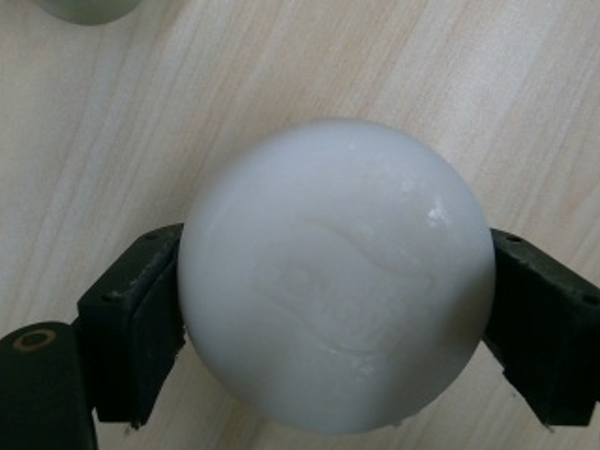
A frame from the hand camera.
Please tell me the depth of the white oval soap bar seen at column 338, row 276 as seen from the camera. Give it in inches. 2.9in
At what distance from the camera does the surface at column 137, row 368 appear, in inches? 2.6in
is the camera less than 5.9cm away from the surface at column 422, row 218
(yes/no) no
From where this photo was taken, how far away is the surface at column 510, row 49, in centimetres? 13.4cm
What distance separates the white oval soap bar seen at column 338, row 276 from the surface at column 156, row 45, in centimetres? 9.5cm
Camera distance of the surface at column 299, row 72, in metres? 0.127m
